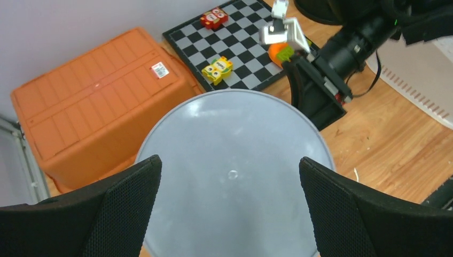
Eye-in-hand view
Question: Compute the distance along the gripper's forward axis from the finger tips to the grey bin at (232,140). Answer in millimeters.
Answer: About 61 mm.

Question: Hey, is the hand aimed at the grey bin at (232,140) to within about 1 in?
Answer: Nope.

